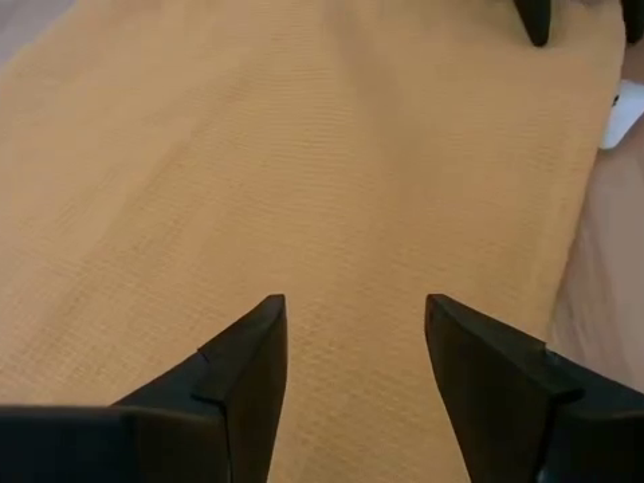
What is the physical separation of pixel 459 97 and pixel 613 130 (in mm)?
79

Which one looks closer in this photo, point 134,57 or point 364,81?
point 364,81

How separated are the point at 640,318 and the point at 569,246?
0.125 ft

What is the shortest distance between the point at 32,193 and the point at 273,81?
0.159 meters

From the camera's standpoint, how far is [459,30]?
27.4cm

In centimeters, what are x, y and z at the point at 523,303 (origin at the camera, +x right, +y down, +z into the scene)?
(8.1, 2.5, 17.5)

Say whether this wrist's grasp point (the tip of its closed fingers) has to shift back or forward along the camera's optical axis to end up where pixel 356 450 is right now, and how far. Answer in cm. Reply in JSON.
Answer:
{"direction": "forward", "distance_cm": 4.3}

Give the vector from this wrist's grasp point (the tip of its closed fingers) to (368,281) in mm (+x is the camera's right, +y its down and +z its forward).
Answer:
(11, -3, 80)

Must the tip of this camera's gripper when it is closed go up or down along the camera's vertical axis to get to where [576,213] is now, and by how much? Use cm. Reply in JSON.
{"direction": "up", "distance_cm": 3.3}

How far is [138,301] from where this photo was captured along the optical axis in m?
0.198

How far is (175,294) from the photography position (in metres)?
0.198

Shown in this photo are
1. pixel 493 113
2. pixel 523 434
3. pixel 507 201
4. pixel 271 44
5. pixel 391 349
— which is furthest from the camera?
pixel 271 44

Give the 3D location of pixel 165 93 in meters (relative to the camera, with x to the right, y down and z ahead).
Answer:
(-0.105, -0.099, 0.289)

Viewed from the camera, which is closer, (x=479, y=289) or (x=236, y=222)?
(x=479, y=289)

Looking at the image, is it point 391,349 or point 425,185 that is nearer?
point 391,349

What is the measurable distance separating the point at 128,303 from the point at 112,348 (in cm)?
2.1

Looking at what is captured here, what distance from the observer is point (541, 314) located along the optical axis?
0.563 feet

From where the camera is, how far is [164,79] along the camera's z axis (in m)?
0.298

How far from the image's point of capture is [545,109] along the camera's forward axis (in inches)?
9.23

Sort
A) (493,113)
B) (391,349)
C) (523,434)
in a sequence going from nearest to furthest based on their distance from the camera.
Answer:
(523,434) < (391,349) < (493,113)

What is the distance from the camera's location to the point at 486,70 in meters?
0.254

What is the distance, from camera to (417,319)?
177 millimetres

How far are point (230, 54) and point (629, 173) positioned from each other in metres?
0.253

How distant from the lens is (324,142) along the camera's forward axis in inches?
9.48

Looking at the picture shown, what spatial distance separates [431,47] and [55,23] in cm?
32.1

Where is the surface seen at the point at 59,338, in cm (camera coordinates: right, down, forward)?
(-11.8, 4.4, 19.2)

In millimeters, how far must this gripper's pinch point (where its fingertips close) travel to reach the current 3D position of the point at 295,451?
73
